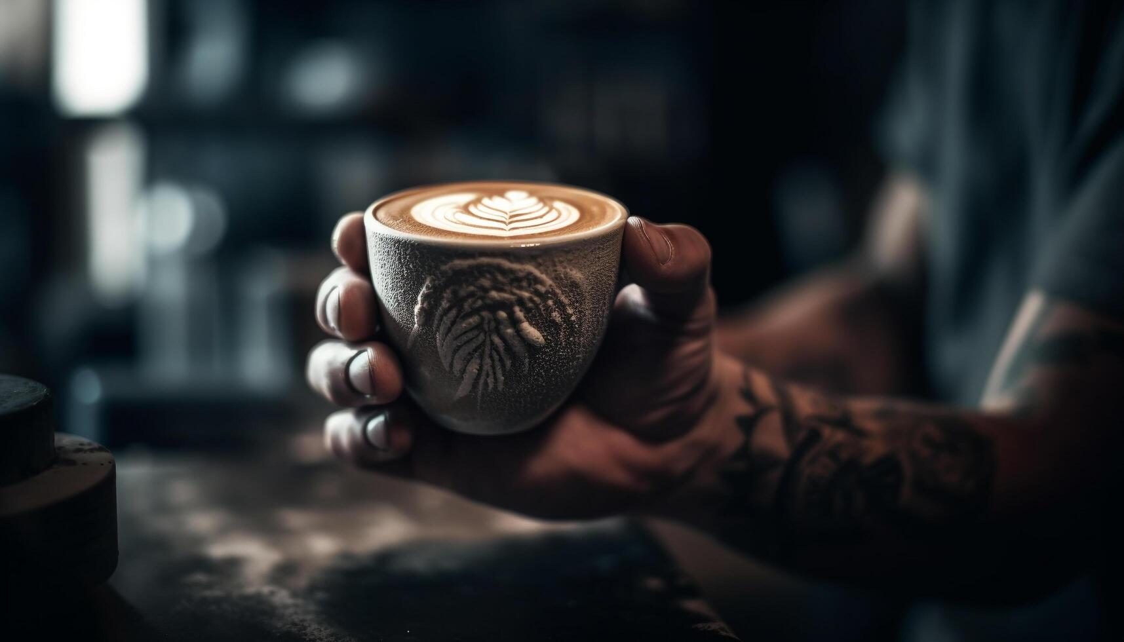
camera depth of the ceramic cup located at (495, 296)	396 millimetres
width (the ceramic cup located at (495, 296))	89 millimetres
